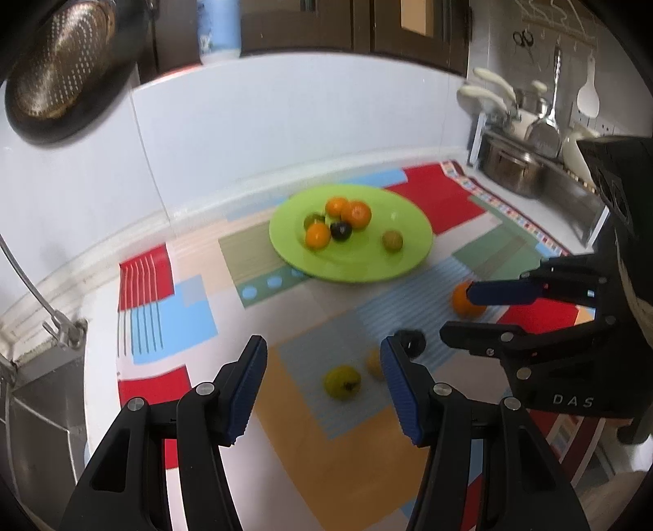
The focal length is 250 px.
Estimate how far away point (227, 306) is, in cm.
25.7
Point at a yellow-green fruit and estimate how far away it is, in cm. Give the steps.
Position in the image: (341, 382)
Edge pixels: (325, 392), (360, 374)
Span in the image = √((360 - 325)² + (392 - 374)²) = 39 px
Physical span ≈ 3.0 cm
Distance = focal length · physical span / span in the image = 250 · 3.0 / 39 = 19.2 cm
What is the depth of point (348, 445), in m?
0.161
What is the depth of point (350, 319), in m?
0.244
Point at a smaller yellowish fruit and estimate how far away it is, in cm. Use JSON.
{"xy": [373, 361], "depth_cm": 19.3}
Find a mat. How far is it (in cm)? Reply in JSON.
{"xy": [286, 429], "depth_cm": 17.2}
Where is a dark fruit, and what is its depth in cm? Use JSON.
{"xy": [412, 340], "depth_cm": 20.0}
